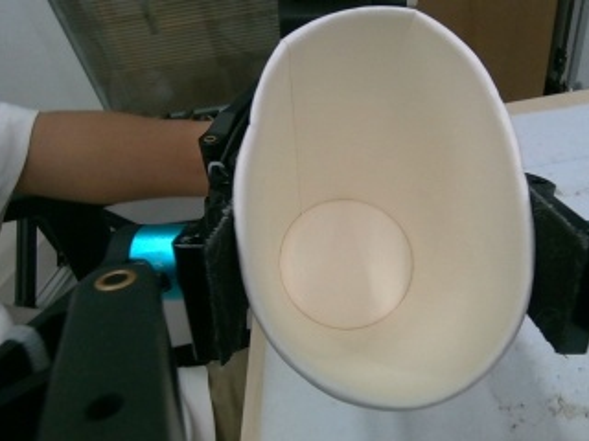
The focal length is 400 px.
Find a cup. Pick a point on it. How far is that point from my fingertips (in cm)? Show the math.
Where the fingertips would meet: pixel (377, 243), depth ≈ 11.2 cm
Cup: pixel (380, 228), depth ≈ 15.4 cm
Forward = object depth - fingertip depth = 15.4 - 11.2 = 4.2 cm
Right of the fingertips ≈ 0.4 cm
Down from the fingertips ≈ -0.3 cm
Straight-line distance = √(forward² + right² + down²) = √(4.2² + 0.4² + (-0.3)²) = 4.2 cm
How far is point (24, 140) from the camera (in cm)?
33.5
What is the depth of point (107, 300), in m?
0.066
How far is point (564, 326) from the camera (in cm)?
8.4
